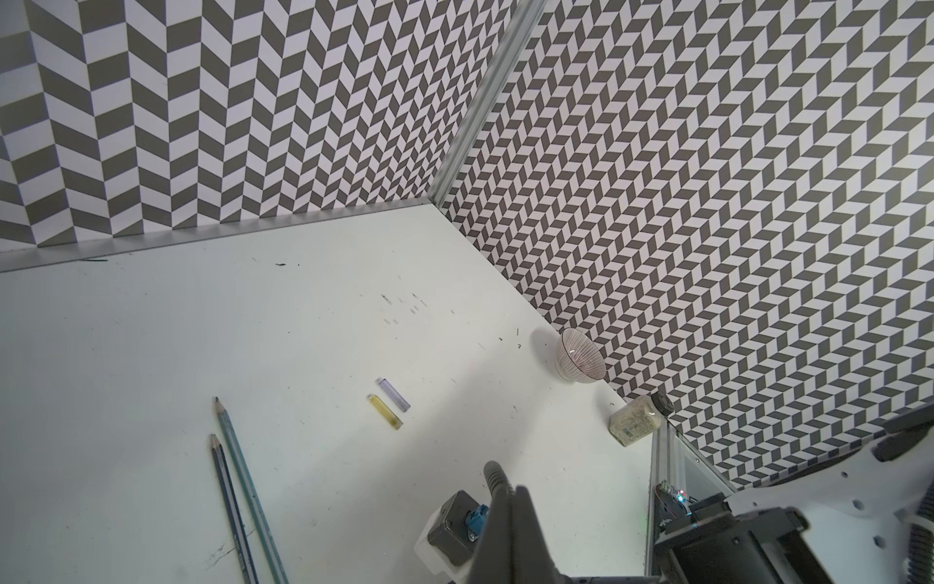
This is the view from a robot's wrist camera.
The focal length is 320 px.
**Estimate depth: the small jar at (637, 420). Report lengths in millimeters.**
approximately 597mm

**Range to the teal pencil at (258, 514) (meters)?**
approximately 0.272m

